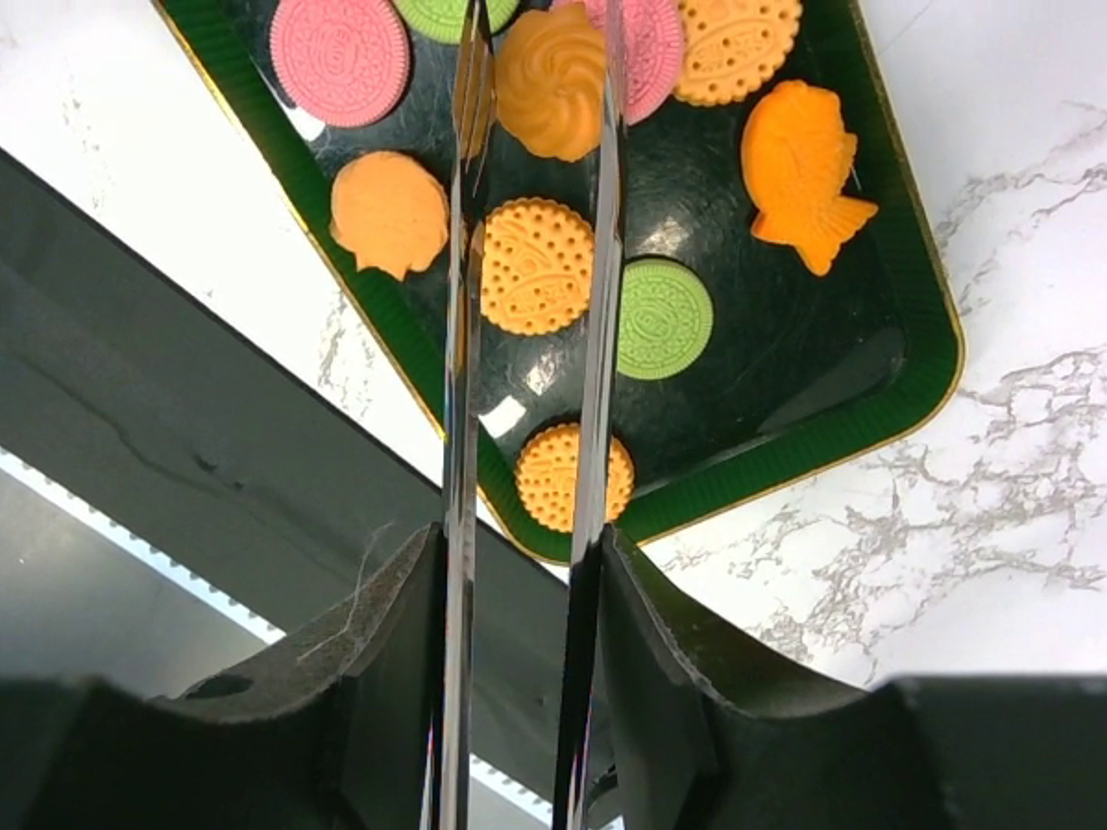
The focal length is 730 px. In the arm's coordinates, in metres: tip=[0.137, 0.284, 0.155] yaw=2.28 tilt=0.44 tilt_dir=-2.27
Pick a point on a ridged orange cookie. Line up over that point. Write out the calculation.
Ridged orange cookie: at (738, 37)
Where the gripper would land: (548, 344)
Gap right in the picture ≈ 0.058 m
Gap up in the picture ≈ 0.103 m
Picture right, in the arm's axes = (cos(yaw), sin(yaw)) = (cos(2.28), sin(2.28)) = (-0.651, 0.759)
Picture up, in the arm's axes = (-sin(yaw), cos(yaw)) = (-0.759, -0.651)
Move = gap right × picture right + gap up × picture up = 0.058 × (-0.651, 0.759) + 0.103 × (-0.759, -0.651) = (-0.116, -0.023) m
Goal = tip + move = (0.137, 0.284) + (-0.116, -0.023) = (0.021, 0.261) m
Length of the move = √((-0.116)² + (-0.023)²) = 0.118 m
Lined up before the move (within 0.02 m)? 0.118 ≥ 0.02, so no
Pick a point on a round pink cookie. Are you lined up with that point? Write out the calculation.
Round pink cookie: at (339, 50)
Where the gripper would land: (548, 344)
Gap right in the picture ≈ -0.067 m
Gap up in the picture ≈ 0.101 m
Picture right, in the arm's axes = (cos(yaw), sin(yaw)) = (cos(2.28), sin(2.28)) = (-0.651, 0.759)
Picture up, in the arm's axes = (-sin(yaw), cos(yaw)) = (-0.759, -0.651)
Move = gap right × picture right + gap up × picture up = -0.067 × (-0.651, 0.759) + 0.101 × (-0.759, -0.651) = (-0.033, -0.117) m
Goal = tip + move = (0.137, 0.284) + (-0.033, -0.117) = (0.104, 0.167) m
Length of the move = √((-0.033)² + (-0.117)²) = 0.122 m
Lined up (within 0.02 m)? 0.122 ≥ 0.02, so no
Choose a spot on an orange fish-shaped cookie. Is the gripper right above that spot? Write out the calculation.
Orange fish-shaped cookie: at (799, 148)
Where the gripper would land: (548, 344)
Gap right in the picture ≈ 0.080 m
Gap up in the picture ≈ 0.071 m
Picture right, in the arm's axes = (cos(yaw), sin(yaw)) = (cos(2.28), sin(2.28)) = (-0.651, 0.759)
Picture up, in the arm's axes = (-sin(yaw), cos(yaw)) = (-0.759, -0.651)
Move = gap right × picture right + gap up × picture up = 0.080 × (-0.651, 0.759) + 0.071 × (-0.759, -0.651) = (-0.106, 0.014) m
Goal = tip + move = (0.137, 0.284) + (-0.106, 0.014) = (0.031, 0.298) m
Length of the move = √((-0.106)² + 0.014²) = 0.107 m
Lined up (within 0.02 m)? 0.107 ≥ 0.02, so no
